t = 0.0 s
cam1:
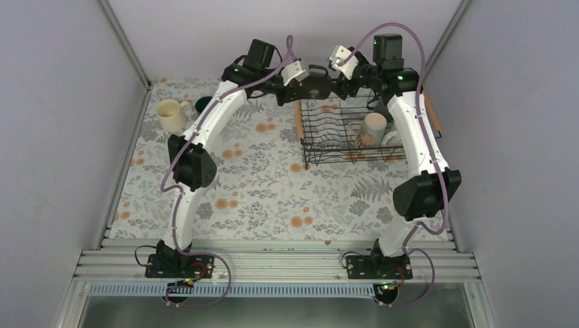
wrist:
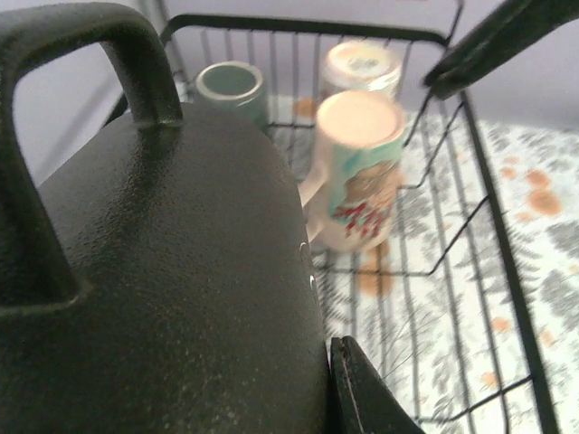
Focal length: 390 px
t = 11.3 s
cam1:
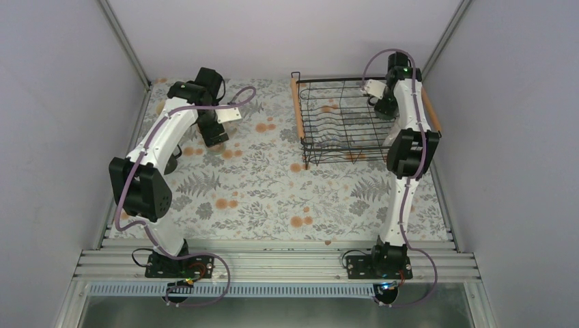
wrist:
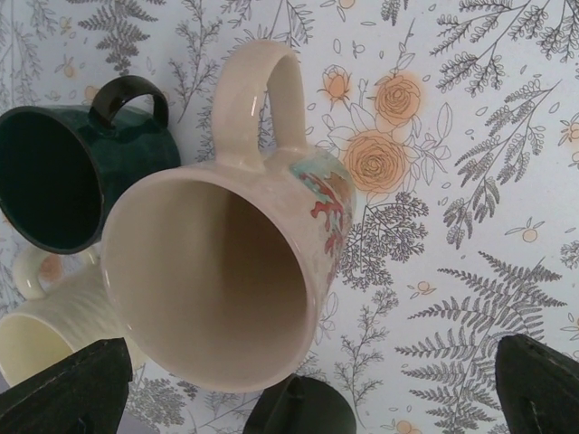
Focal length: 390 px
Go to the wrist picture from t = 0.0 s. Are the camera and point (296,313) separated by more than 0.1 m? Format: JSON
{"estimate": false}
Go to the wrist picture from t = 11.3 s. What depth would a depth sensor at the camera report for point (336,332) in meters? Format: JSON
{"estimate_m": 0.299}
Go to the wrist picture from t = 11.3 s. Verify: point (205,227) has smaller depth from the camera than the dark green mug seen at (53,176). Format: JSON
{"estimate": true}
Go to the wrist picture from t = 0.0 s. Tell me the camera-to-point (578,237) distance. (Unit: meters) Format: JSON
{"estimate_m": 0.445}
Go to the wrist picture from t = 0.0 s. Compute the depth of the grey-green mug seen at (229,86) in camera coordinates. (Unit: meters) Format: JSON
{"estimate_m": 0.440}
